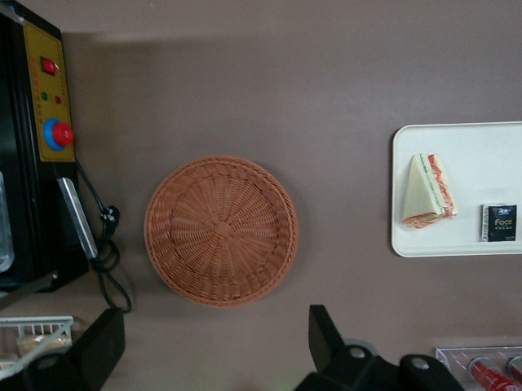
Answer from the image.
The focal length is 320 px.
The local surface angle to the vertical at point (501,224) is 84°.
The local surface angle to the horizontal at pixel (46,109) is 88°.
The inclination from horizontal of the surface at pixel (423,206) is 73°.
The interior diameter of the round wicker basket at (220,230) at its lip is 27.7 cm.
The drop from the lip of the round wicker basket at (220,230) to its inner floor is 4.6 cm.
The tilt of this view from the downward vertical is 7°.
